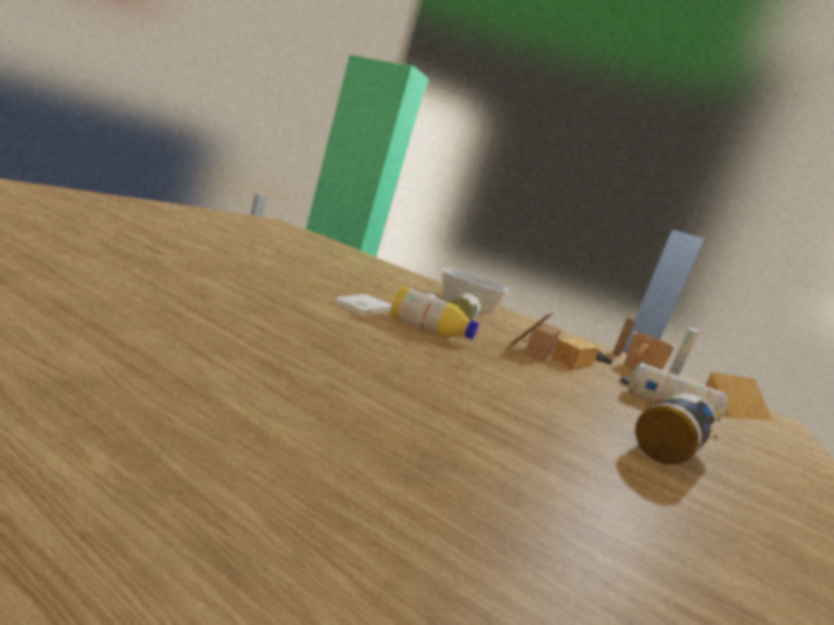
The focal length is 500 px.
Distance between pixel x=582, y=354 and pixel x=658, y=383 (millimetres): 130
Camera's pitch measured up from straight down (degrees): 77
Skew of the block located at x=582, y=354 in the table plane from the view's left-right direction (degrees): 48
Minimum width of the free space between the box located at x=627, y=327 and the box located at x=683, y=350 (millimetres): 99
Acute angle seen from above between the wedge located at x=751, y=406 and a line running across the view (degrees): 28
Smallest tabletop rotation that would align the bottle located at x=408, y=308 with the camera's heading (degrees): 74
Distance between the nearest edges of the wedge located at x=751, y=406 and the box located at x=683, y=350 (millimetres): 93
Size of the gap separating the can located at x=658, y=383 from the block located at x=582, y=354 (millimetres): 81
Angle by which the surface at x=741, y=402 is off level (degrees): 43
